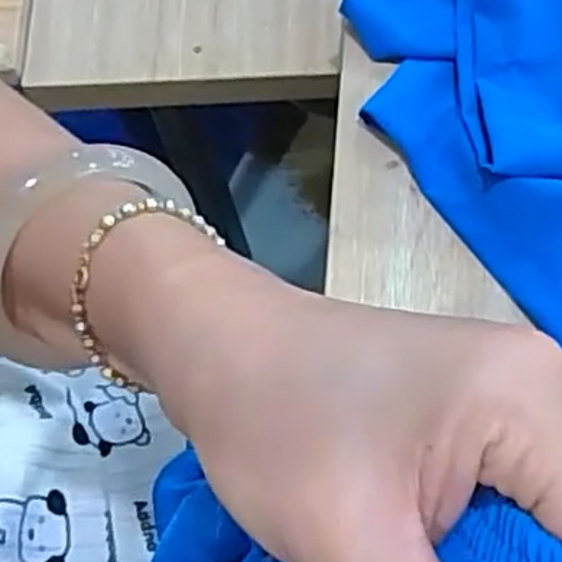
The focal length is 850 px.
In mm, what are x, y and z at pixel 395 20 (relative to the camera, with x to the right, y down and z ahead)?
(64, -143, 461)

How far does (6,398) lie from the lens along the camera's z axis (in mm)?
414

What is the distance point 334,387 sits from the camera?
166mm

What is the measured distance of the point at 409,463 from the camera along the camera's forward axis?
15.6 cm

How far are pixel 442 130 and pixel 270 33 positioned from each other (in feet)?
0.579

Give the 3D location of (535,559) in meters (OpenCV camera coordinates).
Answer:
(0.045, 0.049, 0.145)

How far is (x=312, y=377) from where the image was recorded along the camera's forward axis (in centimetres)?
16.9

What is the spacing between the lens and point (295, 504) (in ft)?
0.529

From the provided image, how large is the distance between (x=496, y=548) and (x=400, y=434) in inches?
1.10

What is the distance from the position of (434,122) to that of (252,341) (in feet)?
0.960

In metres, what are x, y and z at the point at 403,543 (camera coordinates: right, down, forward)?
(0.023, 0.048, 0.153)

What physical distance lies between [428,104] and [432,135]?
0.018 meters

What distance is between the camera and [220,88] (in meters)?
0.539

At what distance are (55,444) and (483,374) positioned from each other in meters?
0.289

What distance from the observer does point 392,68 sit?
0.467 m

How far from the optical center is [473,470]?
6.00 inches

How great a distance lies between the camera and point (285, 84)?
534 mm
